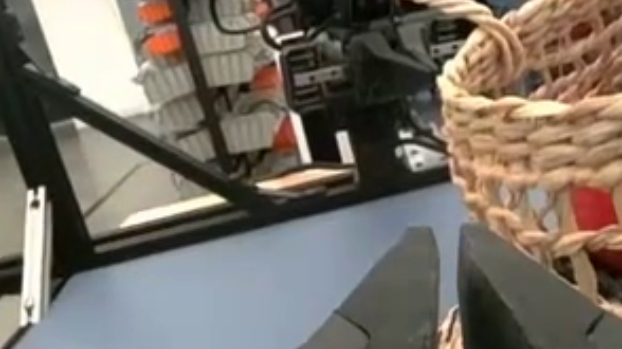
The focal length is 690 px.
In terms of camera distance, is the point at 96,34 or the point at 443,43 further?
the point at 96,34

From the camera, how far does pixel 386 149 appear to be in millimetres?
737

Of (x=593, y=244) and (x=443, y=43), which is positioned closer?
(x=593, y=244)

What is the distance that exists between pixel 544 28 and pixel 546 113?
0.547 ft

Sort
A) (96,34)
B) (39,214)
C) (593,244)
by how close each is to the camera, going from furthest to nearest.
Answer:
(96,34), (39,214), (593,244)

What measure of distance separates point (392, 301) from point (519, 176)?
6.96 inches

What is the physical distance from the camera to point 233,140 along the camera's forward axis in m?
2.72

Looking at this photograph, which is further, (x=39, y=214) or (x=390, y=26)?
(x=39, y=214)

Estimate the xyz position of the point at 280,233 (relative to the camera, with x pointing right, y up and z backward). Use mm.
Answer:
(-29, -60, -720)

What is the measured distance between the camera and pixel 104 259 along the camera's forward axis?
77.9 cm

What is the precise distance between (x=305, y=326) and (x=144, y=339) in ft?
0.47

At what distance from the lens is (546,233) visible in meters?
0.24

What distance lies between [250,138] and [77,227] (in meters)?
1.99

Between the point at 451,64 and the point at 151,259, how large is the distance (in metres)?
0.51

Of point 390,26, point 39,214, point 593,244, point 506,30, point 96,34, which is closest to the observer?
point 593,244

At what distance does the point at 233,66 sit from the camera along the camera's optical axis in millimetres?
2646

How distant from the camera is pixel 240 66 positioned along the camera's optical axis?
2.66m

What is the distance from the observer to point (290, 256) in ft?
2.14

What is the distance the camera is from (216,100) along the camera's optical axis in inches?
105.39

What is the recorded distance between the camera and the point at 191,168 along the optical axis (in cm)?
74.6

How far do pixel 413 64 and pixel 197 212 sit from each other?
367 millimetres

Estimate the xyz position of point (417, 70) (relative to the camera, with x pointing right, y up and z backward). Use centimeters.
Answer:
(8.4, 8.1, -52.7)

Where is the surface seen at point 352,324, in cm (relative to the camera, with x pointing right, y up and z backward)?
(0.4, -1.5, -7.1)
